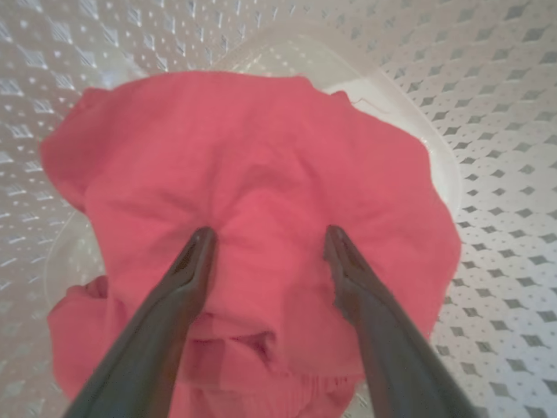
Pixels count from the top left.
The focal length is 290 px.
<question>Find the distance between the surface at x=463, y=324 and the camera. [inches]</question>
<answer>Around 5.6 in.</answer>
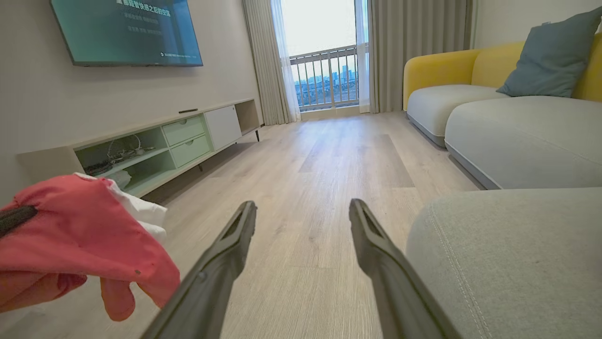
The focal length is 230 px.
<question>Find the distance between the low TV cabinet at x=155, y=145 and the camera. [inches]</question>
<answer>Around 58.0 in.</answer>
